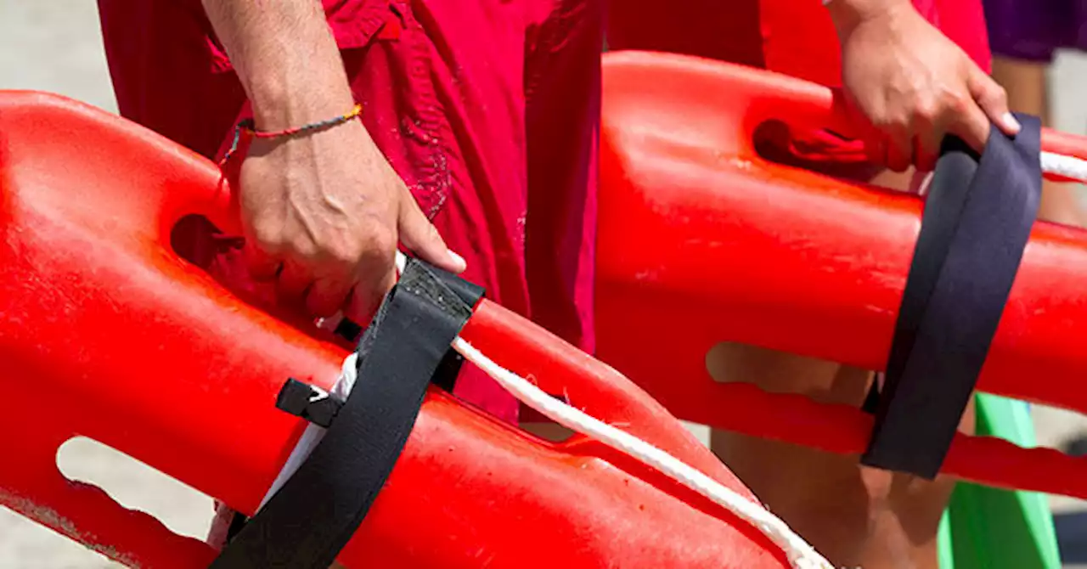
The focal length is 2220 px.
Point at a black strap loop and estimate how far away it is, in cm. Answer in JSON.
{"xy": [955, 295], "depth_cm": 149.5}
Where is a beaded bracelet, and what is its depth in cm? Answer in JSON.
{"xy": [286, 132], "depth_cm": 129.2}
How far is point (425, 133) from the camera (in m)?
1.400
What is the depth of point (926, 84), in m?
1.528
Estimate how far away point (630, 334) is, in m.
1.592
